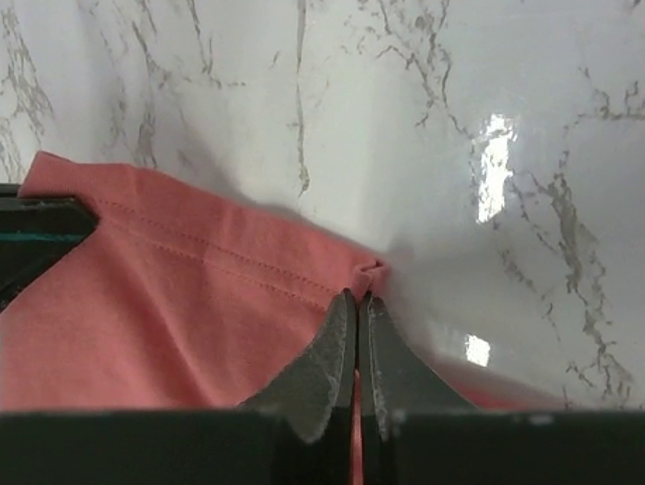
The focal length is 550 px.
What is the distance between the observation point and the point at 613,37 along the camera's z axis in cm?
10.4

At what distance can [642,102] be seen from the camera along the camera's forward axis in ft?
0.341

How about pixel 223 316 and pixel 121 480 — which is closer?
pixel 121 480

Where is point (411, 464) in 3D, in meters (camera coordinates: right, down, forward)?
(0.005, 0.013, 0.032)

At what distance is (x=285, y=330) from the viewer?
16.6cm

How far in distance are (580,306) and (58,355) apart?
17.2 cm

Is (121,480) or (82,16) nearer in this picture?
(121,480)

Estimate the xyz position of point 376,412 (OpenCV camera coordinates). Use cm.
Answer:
(0.8, 2.3, 7.5)

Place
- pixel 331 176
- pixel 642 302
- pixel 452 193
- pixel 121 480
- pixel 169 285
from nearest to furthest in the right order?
pixel 121 480 → pixel 642 302 → pixel 452 193 → pixel 331 176 → pixel 169 285

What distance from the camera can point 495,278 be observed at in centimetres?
13.5

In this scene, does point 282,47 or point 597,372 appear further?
point 282,47

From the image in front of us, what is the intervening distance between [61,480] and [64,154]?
230 millimetres

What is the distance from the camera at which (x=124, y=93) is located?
202mm

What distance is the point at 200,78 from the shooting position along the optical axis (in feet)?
0.579

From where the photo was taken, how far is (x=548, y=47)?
112 mm

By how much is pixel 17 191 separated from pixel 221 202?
2.34 inches

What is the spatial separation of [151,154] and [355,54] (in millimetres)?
95

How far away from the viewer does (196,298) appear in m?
0.176

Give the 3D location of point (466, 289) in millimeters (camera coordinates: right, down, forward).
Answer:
(37, 12, 140)

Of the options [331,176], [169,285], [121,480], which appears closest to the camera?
[121,480]

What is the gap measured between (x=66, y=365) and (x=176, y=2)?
129 mm

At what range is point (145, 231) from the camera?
17.8cm
